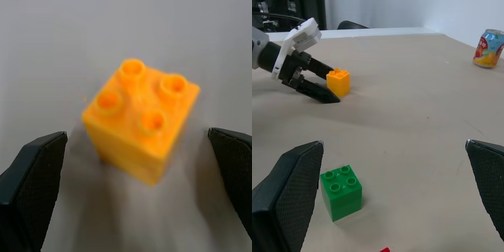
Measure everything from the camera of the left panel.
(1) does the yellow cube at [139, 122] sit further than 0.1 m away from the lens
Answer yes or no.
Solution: No.
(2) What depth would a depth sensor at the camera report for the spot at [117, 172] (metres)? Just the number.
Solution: 0.097
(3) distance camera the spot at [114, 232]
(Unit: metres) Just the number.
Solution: 0.084
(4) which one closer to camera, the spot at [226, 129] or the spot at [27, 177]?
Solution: spot at [27, 177]
